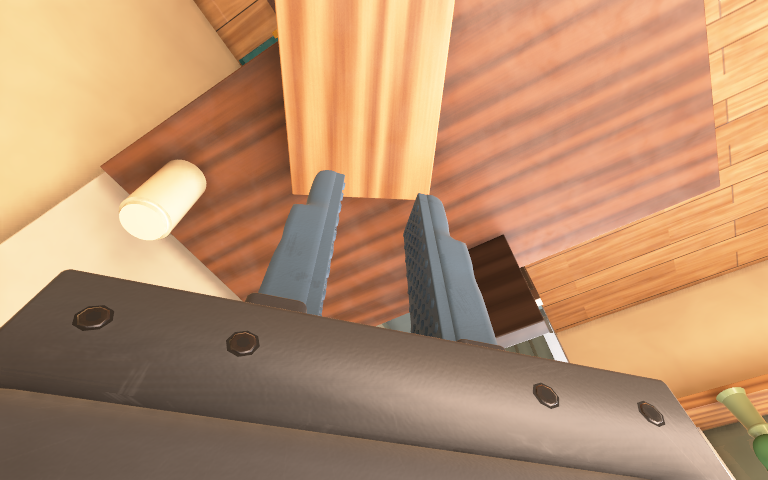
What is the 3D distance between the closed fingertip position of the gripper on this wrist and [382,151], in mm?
386

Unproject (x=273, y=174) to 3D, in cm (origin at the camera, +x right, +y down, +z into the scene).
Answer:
(-18.7, -11.1, 65.1)

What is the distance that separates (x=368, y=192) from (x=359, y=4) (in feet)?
0.77

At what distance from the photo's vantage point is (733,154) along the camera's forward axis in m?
1.84

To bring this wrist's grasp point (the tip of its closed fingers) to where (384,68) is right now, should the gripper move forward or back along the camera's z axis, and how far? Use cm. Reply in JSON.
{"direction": "forward", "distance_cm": 31.2}

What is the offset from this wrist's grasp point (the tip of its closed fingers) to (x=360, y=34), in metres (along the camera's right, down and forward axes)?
(-0.024, -0.223, 0.292)

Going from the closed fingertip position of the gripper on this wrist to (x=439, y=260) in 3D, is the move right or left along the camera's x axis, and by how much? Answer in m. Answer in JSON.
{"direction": "right", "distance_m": 0.020}

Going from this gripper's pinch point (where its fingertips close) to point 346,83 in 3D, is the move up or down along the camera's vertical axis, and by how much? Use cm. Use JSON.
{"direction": "up", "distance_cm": 17.9}

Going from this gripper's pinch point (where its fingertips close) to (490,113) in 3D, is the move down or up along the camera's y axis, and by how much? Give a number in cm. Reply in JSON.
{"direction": "up", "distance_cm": 18.2}

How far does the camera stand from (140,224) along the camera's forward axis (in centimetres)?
54.2

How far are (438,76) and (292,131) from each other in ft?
0.65

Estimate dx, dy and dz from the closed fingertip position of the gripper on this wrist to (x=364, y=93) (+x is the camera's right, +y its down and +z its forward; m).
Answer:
(-0.021, -0.169, 0.329)

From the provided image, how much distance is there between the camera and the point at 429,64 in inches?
18.19

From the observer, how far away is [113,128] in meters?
0.87

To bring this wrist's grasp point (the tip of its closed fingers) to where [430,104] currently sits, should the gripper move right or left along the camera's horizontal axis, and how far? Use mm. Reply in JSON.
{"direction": "right", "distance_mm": 62}

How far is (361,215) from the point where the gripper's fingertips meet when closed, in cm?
54.6

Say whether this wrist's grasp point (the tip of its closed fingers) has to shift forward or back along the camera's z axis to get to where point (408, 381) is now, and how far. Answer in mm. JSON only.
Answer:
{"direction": "back", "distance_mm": 92}

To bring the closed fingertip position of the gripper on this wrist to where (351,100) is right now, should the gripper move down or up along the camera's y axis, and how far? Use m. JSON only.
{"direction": "up", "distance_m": 0.162}

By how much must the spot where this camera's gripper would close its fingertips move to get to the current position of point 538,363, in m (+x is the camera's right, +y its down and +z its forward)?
(0.032, 0.037, -0.081)

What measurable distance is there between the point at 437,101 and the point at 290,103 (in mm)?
186
